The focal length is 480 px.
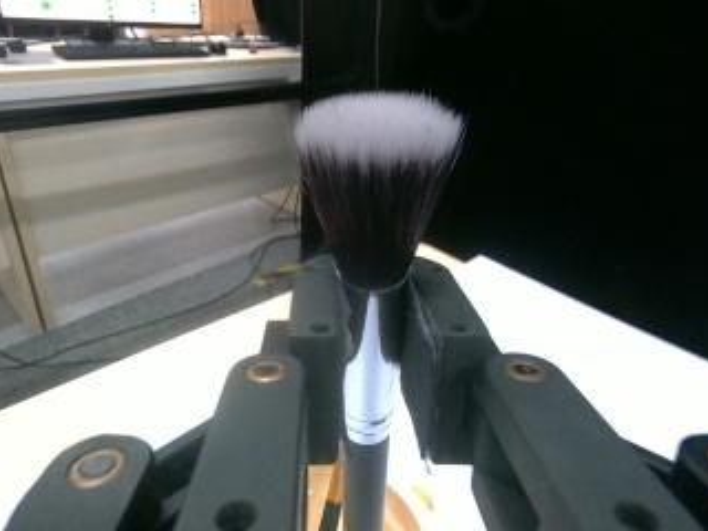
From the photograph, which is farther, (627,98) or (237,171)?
(237,171)

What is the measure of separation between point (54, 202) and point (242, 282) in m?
0.737

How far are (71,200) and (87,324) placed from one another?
43.2 centimetres

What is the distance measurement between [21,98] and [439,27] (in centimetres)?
100.8

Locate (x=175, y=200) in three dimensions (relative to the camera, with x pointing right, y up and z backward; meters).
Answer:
(-0.596, 0.218, -1.566)

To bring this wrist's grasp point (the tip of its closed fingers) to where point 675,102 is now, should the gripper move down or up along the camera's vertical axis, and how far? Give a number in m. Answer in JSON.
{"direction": "up", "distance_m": 0.300}

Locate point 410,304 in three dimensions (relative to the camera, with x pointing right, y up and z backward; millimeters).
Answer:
(10, -7, -88)

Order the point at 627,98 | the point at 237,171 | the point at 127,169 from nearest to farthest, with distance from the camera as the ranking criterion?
the point at 627,98, the point at 127,169, the point at 237,171

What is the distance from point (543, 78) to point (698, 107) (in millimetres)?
299

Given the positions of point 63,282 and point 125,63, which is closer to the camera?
point 125,63

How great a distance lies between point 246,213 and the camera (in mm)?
2109

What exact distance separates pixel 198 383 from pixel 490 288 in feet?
1.114

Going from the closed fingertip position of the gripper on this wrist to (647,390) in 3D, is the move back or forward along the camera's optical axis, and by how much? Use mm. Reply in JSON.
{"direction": "forward", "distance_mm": 326}

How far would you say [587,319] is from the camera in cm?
52.8

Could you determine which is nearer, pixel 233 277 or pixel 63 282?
pixel 63 282

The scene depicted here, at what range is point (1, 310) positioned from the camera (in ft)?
4.504

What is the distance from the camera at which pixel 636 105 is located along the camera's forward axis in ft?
3.089

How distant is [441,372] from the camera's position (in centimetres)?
7.6

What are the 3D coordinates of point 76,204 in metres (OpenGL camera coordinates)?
(-0.793, 0.174, -1.316)

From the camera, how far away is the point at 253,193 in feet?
5.998

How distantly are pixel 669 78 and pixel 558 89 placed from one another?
204mm

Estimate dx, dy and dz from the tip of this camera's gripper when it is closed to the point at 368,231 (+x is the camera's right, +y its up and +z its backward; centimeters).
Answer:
(0.0, 1.3, 3.3)

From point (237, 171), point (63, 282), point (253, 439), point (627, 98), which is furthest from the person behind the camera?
point (237, 171)

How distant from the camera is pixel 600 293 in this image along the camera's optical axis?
107.8 centimetres

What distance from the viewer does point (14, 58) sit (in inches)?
46.26

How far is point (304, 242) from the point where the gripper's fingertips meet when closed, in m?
1.472

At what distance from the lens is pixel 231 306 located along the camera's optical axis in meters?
1.699
